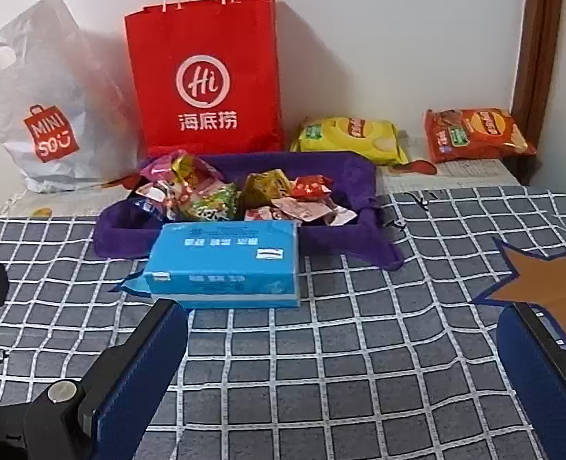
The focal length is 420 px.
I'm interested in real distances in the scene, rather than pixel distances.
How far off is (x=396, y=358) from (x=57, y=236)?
1.589 ft

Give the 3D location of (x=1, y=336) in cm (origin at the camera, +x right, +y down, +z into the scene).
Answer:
(-33.7, 13.1, 40.8)

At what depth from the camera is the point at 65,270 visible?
50.1 centimetres

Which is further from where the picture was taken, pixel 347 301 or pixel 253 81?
pixel 253 81

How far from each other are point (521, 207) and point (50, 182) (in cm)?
77.6

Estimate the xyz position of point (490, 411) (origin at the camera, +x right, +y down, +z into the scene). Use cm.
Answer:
(16.5, 15.6, 29.7)

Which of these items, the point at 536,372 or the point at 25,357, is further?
the point at 25,357

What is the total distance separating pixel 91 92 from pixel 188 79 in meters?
0.161

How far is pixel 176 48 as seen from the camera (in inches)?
22.83

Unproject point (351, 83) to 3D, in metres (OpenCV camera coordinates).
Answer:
(0.120, -0.261, 0.717)

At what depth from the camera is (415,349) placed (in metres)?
0.371

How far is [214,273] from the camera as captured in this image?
412mm

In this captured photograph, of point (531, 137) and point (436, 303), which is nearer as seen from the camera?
point (436, 303)

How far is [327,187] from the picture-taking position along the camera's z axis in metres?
0.550

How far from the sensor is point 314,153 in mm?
650

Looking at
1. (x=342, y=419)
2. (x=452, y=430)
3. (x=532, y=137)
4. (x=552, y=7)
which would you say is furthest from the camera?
(x=532, y=137)

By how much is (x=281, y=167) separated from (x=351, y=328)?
326 mm

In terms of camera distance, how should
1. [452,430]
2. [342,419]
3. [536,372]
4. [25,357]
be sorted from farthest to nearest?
[25,357], [342,419], [452,430], [536,372]

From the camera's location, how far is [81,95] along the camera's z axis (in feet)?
1.909

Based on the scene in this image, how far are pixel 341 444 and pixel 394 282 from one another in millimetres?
200

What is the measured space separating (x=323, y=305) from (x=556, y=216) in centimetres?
37.5

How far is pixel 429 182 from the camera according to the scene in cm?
62.2

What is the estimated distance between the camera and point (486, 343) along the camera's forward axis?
1.183ft
